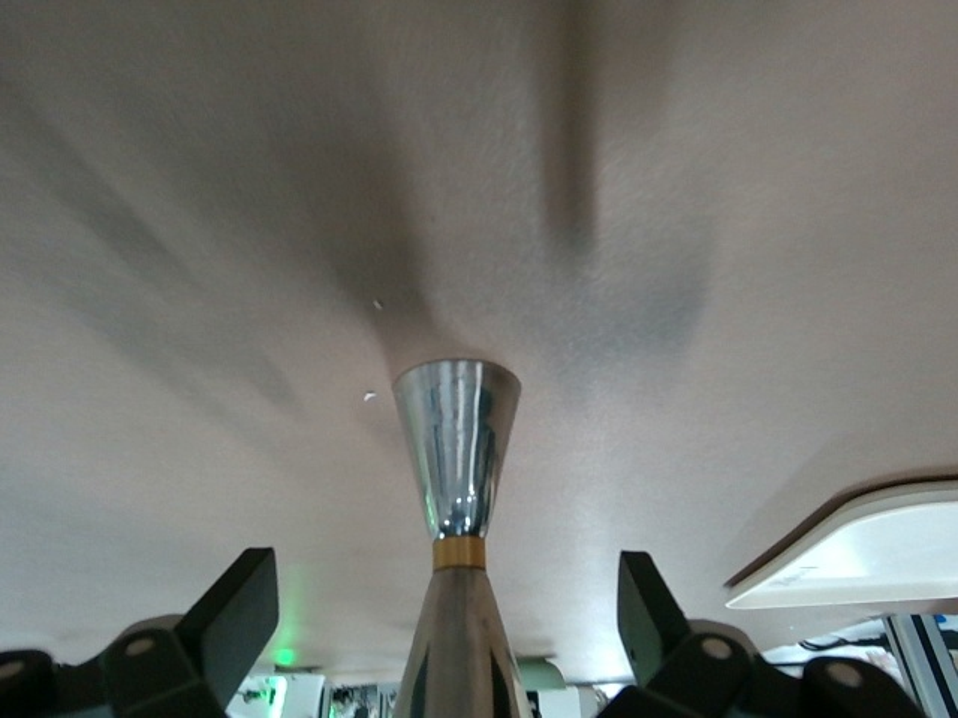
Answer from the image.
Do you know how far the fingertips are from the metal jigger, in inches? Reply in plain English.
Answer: I'd put it at 2.0 inches.
